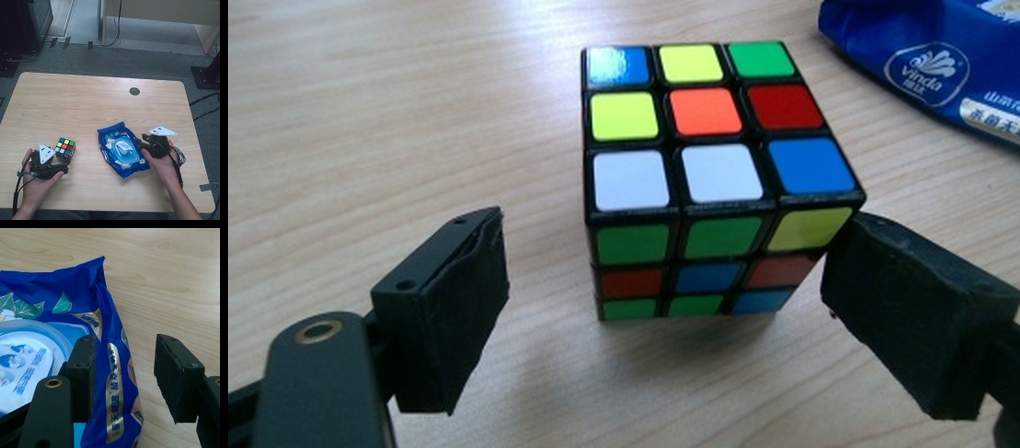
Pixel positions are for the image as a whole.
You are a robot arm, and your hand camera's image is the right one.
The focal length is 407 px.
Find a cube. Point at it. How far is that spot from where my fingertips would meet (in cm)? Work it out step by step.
Where the fingertips would meet: pixel (660, 231), depth ≈ 11.2 cm
Cube: pixel (708, 176), depth ≈ 7.4 cm
Ahead = object depth − fingertip depth = 7.4 − 11.2 = -3.8 cm
Right of the fingertips ≈ 0.6 cm
Down from the fingertips ≈ -1.1 cm
Distance = √(ahead² + right² + down²) = √((-3.8)² + 0.6² + (-1.1)²) = 4.0 cm
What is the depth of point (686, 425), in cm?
10.9
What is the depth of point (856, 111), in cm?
17.8
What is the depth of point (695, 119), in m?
0.08
